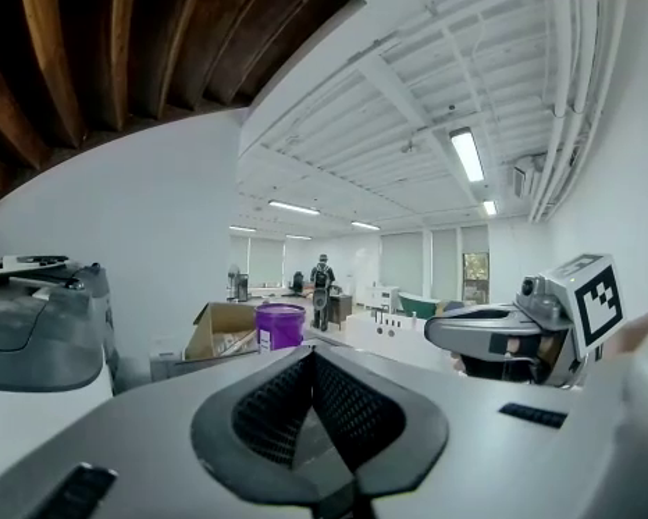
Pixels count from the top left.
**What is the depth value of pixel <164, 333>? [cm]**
120.1

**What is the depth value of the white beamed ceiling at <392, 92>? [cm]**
121.9

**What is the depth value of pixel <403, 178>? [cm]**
317.2

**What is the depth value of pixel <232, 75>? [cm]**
100.1

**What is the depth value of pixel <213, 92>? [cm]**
112.7

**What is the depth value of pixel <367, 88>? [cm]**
139.4

